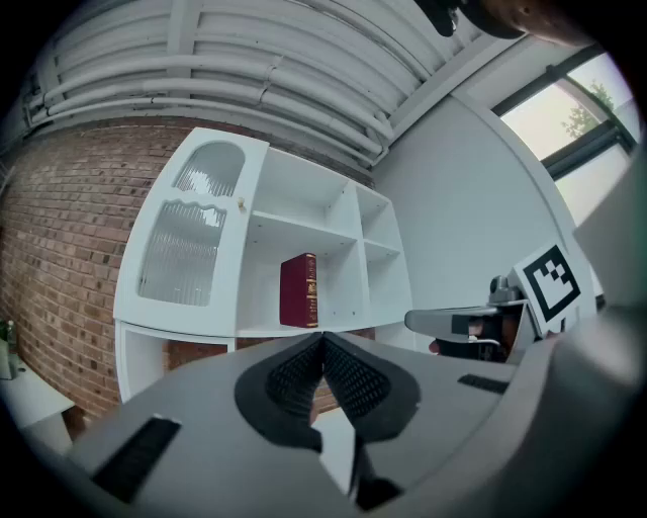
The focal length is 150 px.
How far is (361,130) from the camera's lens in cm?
111.5

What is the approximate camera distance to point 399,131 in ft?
3.259

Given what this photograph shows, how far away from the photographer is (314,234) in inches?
20.53

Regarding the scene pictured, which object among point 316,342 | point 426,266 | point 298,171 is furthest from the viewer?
point 426,266

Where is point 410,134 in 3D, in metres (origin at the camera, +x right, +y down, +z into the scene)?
(0.773, -1.103, 1.021)

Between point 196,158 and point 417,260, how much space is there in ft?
4.006

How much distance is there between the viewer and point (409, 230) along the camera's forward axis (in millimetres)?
1004

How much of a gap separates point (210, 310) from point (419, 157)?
1518 mm

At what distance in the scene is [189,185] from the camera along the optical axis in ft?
1.022

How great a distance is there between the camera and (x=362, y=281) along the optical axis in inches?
20.64

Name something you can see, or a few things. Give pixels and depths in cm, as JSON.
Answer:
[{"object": "white shelf", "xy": [334, 234], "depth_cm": 52.6}, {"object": "red book", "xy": [298, 291], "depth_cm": 45.4}]

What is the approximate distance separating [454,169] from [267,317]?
136.5 cm

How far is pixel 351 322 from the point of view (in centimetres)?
53.8

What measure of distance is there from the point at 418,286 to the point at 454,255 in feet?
0.984

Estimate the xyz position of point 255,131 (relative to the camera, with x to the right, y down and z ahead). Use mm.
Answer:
(-512, -951, 888)

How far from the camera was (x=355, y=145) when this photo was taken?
3.706 feet

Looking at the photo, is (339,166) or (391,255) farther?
(339,166)

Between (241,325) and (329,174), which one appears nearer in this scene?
(241,325)
